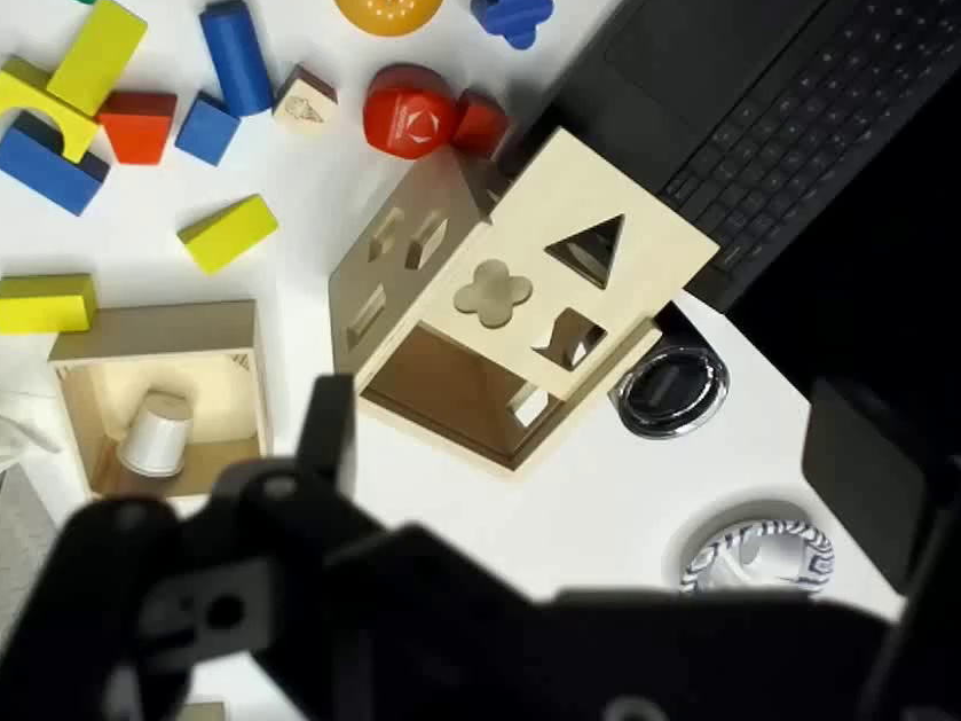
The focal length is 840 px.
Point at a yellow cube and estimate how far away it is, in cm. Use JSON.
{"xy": [222, 235], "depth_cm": 56.1}
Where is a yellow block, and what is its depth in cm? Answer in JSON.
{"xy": [110, 34], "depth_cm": 49.5}
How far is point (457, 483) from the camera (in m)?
0.74
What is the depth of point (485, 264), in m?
0.47
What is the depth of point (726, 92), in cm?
56.1
